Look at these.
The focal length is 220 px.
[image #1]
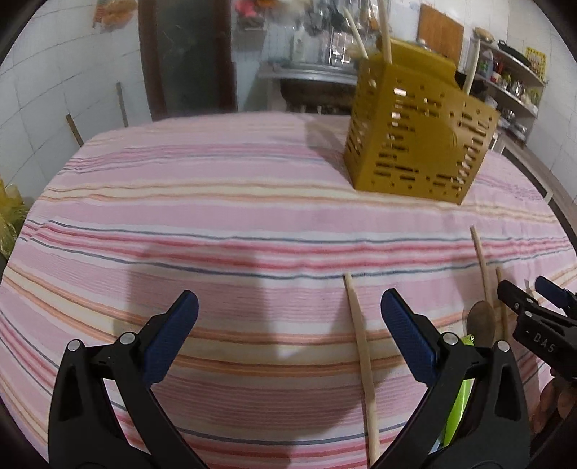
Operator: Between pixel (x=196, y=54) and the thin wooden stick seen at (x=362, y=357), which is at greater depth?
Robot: Pixel (x=196, y=54).
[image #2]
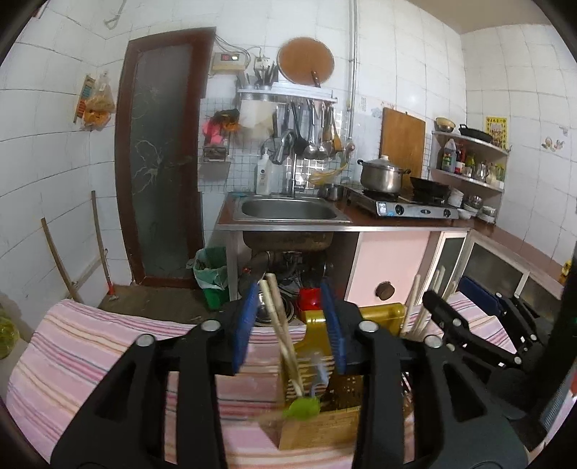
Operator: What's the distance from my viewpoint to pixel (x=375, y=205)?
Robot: 40.6 in.
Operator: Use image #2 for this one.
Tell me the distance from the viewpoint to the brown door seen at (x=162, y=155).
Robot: 48.0 in.
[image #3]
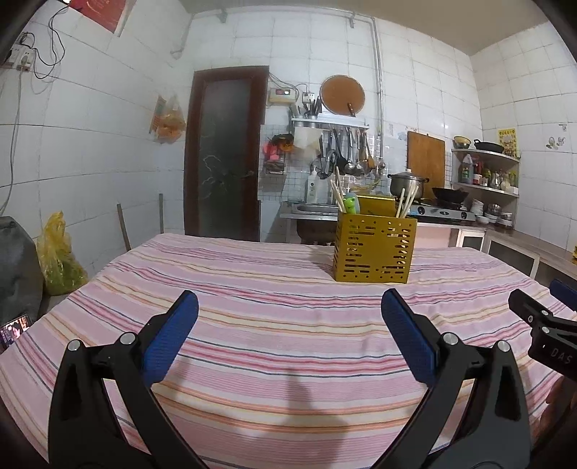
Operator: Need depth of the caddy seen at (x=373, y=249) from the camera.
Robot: 15.5 in.
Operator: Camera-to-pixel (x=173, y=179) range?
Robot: 66.3 in.
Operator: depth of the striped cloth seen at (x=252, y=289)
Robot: 14.1 in.
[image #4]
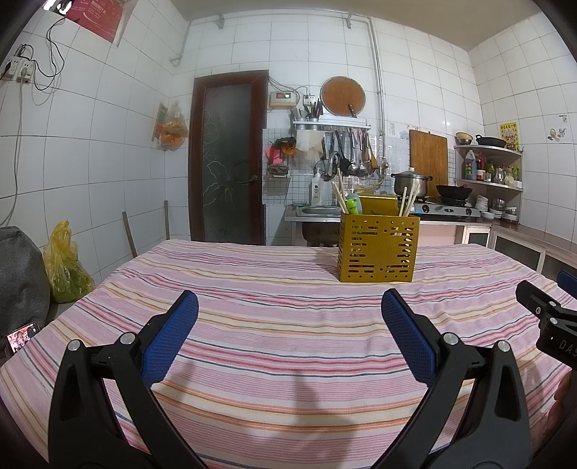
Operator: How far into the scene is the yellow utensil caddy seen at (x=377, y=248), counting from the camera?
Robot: 15.5 in.
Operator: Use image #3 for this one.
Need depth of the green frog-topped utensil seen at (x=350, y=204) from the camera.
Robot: 15.0 in.
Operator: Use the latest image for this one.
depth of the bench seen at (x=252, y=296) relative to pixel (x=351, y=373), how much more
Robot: 6.2 in.
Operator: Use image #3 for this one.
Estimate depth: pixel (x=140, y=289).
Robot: 11.6 in.
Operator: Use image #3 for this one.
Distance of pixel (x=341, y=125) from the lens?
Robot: 60.5 in.
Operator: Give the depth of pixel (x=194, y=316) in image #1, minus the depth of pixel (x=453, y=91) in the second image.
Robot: -49.3 in.
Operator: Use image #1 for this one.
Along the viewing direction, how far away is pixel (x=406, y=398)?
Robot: 3.5 in.
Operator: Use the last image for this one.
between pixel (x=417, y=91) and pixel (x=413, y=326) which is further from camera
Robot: Pixel (x=417, y=91).
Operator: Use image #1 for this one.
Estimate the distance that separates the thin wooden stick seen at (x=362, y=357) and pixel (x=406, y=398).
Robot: 1.7 in.
